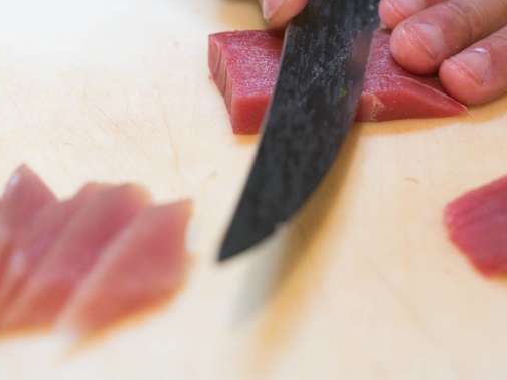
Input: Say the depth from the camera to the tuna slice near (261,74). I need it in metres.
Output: Roughly 0.410 m.
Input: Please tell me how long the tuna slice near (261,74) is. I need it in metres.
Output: Roughly 0.095 m.
